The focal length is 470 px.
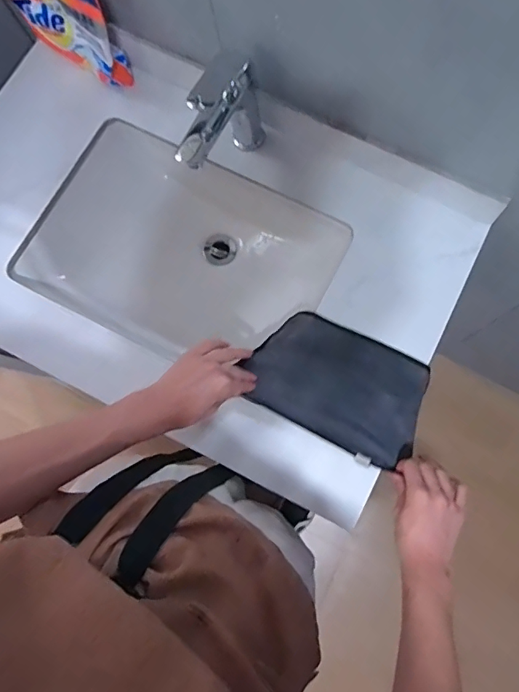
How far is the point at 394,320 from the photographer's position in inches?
25.19

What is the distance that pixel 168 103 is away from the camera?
0.781 m

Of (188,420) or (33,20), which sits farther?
(33,20)

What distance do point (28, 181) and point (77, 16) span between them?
0.788 ft

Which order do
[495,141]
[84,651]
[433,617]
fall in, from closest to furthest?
1. [84,651]
2. [433,617]
3. [495,141]

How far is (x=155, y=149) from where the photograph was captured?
79.3 centimetres

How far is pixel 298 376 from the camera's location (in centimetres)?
64.2

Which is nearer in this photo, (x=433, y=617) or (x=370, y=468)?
(x=433, y=617)

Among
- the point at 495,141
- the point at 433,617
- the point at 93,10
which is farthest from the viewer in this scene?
the point at 93,10

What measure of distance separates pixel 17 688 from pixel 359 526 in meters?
1.229

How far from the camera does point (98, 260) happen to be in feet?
2.686

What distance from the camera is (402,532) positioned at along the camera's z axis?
0.555 metres

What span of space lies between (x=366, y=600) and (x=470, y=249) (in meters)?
1.011

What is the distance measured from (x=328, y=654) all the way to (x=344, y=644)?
0.184ft

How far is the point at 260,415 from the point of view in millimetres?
643

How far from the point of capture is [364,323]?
2.128 feet

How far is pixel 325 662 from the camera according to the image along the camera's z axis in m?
1.242

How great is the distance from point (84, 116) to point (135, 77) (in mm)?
101

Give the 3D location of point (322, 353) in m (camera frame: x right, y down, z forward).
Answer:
(0.089, 0.010, 0.642)

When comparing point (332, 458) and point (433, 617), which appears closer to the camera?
point (433, 617)

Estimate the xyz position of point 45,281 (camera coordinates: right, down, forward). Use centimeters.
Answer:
(-32.9, -10.3, 77.9)

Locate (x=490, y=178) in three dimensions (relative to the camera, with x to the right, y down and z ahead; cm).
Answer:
(31.8, -23.1, 60.9)

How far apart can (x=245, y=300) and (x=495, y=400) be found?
1.054 meters
